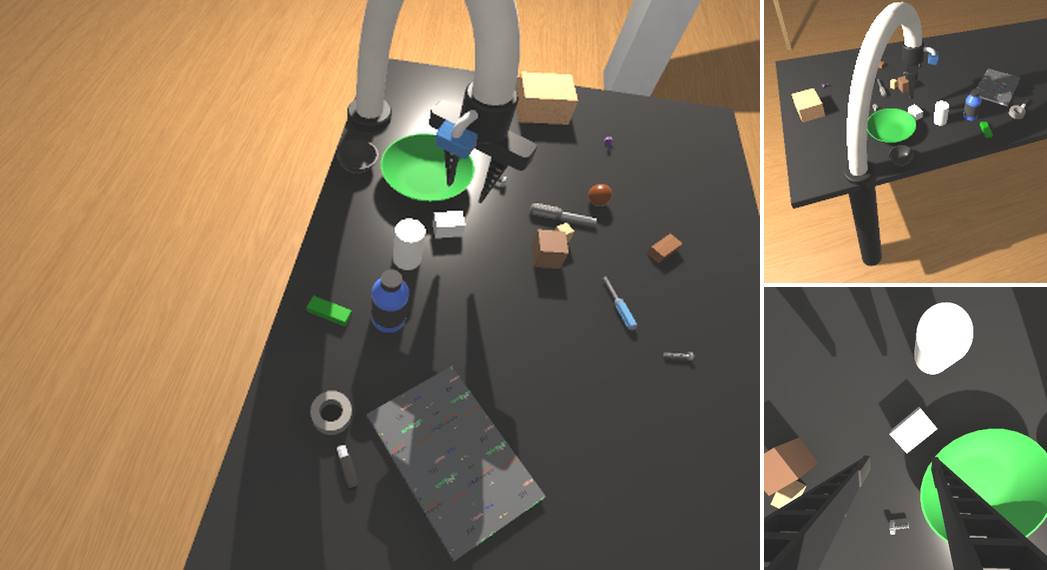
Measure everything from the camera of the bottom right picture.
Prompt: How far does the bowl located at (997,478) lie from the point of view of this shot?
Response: 23.9 cm

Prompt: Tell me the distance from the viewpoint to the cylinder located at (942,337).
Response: 13.9 cm

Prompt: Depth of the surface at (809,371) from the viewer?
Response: 22.0 cm

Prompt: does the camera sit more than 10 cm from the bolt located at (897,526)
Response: yes

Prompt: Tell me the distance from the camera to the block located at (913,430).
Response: 20.1 cm

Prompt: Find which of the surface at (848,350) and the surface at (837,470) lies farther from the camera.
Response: the surface at (837,470)

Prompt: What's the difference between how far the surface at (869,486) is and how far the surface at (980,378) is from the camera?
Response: 3.6 cm

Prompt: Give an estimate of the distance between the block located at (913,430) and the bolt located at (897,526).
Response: 15.4 cm

